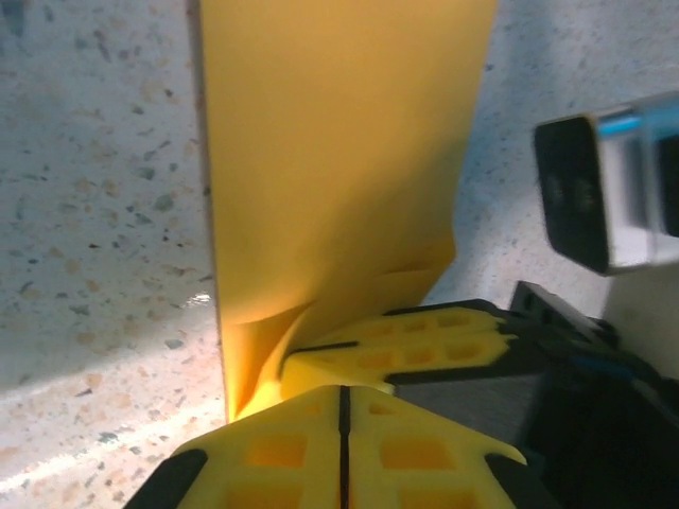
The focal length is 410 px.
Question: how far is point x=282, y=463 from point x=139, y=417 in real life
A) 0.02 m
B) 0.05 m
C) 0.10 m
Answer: B) 0.05 m

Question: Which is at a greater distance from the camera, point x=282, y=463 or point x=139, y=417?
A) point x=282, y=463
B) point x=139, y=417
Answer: B) point x=139, y=417

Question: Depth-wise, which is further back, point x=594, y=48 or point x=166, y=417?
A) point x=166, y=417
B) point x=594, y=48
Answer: B) point x=594, y=48

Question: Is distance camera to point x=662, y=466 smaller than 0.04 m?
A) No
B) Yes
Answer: A) No

